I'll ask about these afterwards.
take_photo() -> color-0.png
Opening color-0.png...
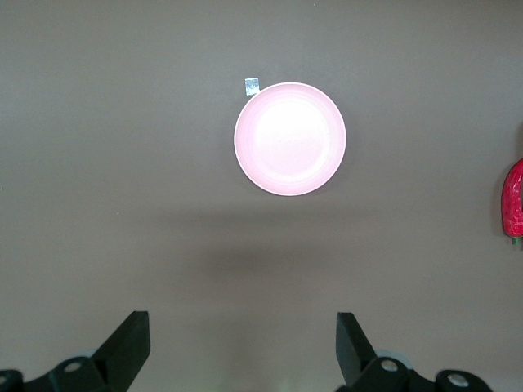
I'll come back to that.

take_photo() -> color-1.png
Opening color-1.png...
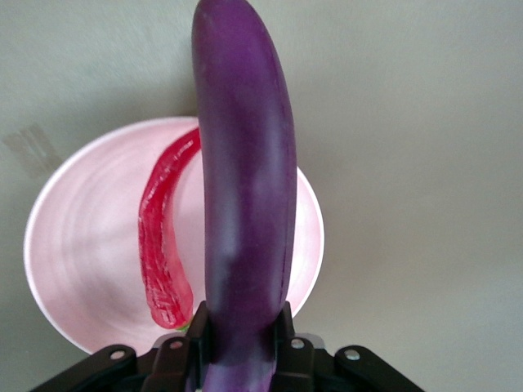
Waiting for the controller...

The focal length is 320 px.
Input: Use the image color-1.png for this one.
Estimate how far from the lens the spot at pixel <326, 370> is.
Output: 109 mm
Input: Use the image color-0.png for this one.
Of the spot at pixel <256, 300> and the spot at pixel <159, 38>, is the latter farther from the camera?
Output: no
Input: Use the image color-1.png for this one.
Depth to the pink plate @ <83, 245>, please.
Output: 214 mm
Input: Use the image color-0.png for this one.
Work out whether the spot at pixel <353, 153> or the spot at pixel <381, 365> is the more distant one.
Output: the spot at pixel <353, 153>
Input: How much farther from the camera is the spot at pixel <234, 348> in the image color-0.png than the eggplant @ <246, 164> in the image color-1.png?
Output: 543 mm
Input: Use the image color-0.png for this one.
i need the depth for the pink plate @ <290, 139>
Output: 576 mm
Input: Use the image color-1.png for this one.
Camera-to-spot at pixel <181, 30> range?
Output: 196 mm
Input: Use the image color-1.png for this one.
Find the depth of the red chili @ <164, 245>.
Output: 220 mm
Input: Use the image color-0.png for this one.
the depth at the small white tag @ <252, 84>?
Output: 563 mm
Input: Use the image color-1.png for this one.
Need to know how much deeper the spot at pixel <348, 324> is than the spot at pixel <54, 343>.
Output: 75 mm
